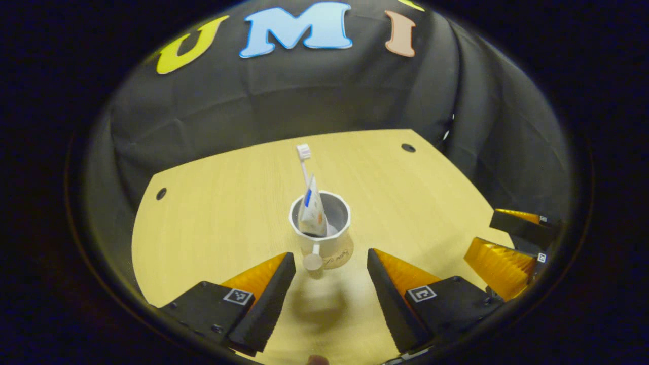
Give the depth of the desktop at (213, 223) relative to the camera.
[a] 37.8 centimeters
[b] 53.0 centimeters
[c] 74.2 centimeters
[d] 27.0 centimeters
[d] 27.0 centimeters
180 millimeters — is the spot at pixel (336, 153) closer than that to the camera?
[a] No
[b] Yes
[a] No
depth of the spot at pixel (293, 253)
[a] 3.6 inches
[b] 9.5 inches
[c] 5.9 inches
[b] 9.5 inches
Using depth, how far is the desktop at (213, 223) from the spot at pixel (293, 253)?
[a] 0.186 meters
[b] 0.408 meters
[a] 0.186 meters
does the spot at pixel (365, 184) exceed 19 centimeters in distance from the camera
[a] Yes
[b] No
[a] Yes
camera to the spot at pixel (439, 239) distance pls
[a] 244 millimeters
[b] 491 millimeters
[a] 244 millimeters
